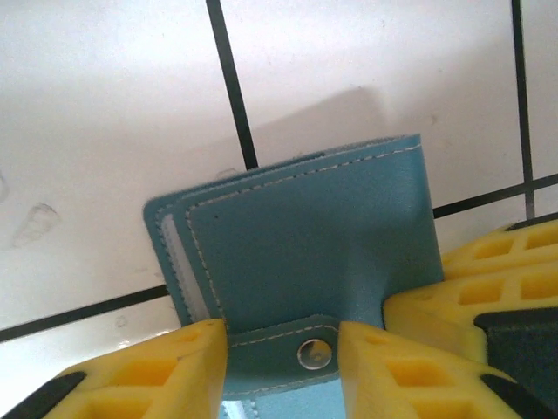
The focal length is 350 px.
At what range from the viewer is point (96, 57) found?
94 mm

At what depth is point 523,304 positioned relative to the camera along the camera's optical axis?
0.068m

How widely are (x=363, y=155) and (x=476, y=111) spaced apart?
0.196ft

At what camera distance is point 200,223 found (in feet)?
0.293

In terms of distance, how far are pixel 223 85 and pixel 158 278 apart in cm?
6.2

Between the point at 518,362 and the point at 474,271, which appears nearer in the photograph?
the point at 518,362

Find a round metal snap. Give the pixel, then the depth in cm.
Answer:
(314,352), 9.6 cm

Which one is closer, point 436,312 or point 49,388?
point 49,388

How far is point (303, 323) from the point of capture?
0.315 ft

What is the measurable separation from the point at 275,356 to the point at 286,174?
0.051 m

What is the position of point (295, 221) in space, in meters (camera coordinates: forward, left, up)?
(0.092, -0.005, -0.003)

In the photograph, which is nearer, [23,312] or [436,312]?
[436,312]

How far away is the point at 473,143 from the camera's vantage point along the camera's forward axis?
0.396 feet

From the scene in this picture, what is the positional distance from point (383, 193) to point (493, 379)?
4.7cm

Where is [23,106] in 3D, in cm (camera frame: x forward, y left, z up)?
(9.3, 6.9, 2.9)

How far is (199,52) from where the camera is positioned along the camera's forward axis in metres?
0.099

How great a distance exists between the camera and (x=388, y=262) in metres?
0.096

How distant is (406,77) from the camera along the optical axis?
0.368 ft
